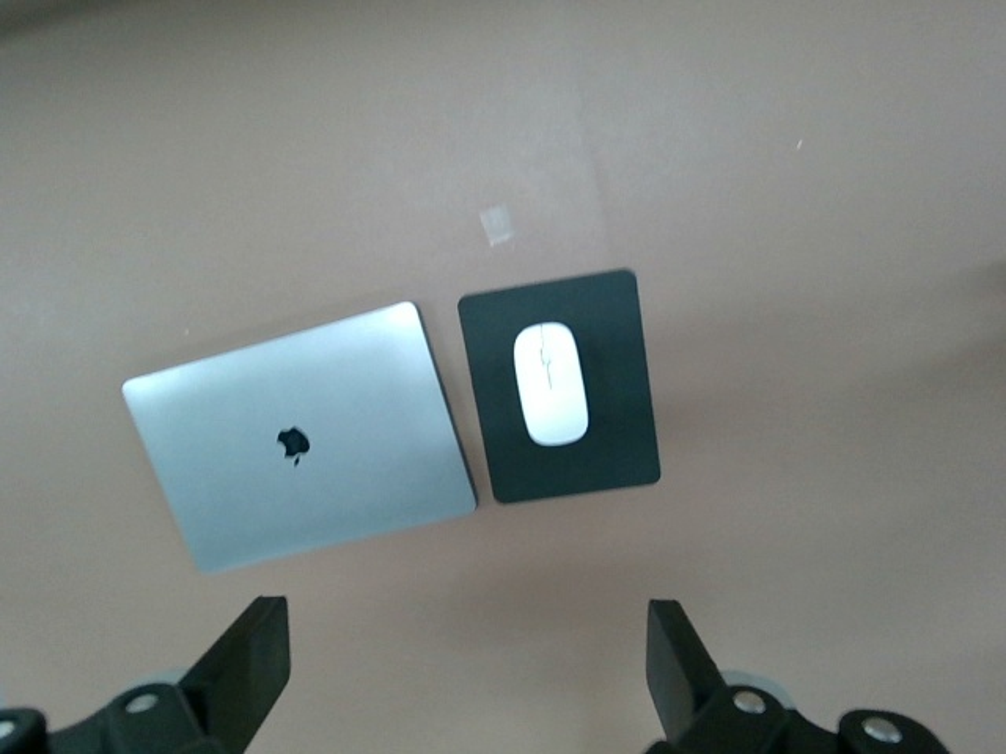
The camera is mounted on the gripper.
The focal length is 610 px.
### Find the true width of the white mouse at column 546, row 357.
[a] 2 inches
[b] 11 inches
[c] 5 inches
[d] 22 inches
a

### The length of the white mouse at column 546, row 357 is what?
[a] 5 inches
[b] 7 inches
a

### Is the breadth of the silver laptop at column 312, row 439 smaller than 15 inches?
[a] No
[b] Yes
b

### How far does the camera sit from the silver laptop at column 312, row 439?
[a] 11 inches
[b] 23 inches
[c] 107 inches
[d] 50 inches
b

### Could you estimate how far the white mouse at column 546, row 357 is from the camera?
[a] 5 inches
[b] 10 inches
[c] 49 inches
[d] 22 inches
d

